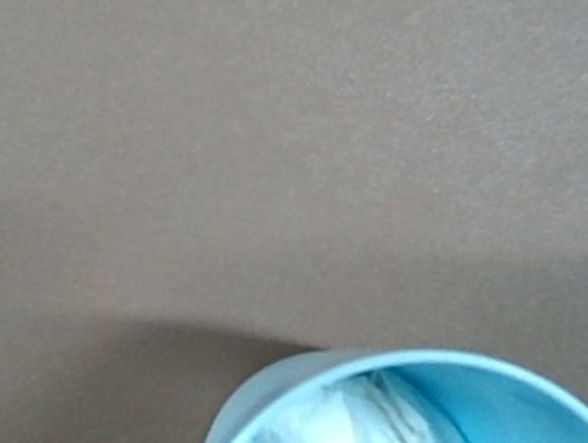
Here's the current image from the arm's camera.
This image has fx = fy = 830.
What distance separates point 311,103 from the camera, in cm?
18.8 cm
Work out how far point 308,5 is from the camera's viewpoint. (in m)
0.187 m
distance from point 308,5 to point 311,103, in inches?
0.9 in
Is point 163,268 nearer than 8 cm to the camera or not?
no
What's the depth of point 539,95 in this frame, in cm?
19.9 cm
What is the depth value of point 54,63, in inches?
7.0 in
